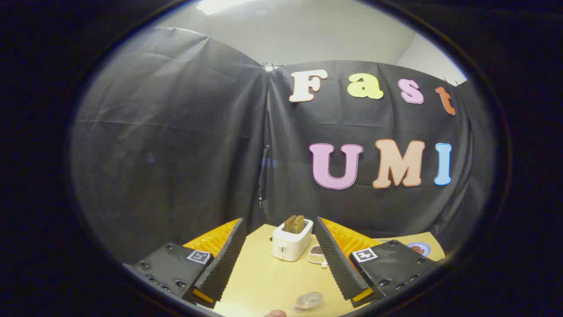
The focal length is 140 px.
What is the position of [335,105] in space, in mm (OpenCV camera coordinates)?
(323, -424, 815)

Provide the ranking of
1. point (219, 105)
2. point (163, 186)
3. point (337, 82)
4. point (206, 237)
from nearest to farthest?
point (206, 237) → point (163, 186) → point (219, 105) → point (337, 82)

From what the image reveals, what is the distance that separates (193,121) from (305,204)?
2.742ft

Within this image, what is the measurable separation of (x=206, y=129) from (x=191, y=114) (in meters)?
0.123

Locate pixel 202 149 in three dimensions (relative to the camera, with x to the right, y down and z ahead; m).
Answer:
(-0.405, -0.079, 0.628)

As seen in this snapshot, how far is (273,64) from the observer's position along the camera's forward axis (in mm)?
1032

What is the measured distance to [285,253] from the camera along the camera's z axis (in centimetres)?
46.5

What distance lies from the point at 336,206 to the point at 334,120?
1.998ft

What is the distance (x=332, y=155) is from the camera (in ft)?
2.716

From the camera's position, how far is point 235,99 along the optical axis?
30.72 inches

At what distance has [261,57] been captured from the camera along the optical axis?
101.8 centimetres

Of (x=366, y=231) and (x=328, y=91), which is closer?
(x=366, y=231)

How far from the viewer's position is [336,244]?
0.291 ft

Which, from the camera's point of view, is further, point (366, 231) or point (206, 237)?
point (366, 231)

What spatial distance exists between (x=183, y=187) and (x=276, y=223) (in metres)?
0.675

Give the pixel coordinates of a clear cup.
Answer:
[308,300]

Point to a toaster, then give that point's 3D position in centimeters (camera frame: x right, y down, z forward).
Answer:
(291, 240), at (2.4, 32.0, 46.0)

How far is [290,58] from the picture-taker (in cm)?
98.3

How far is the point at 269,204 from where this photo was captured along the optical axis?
96.1cm
